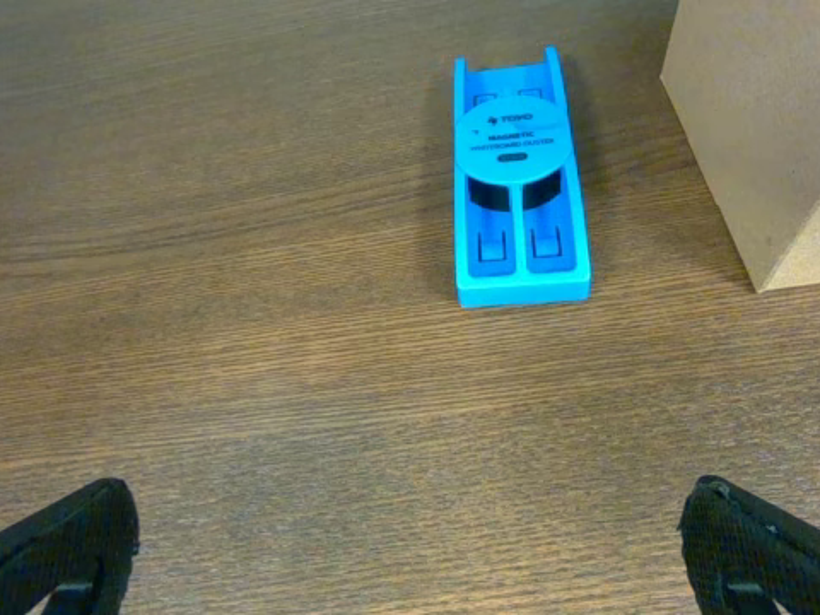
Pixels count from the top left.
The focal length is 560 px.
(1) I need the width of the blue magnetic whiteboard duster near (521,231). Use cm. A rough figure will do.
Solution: 5 cm
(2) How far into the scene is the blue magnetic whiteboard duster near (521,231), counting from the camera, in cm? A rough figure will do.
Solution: 22 cm
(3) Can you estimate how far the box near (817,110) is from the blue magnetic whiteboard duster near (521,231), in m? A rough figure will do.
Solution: 0.10 m
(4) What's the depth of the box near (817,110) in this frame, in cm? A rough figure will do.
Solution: 16 cm
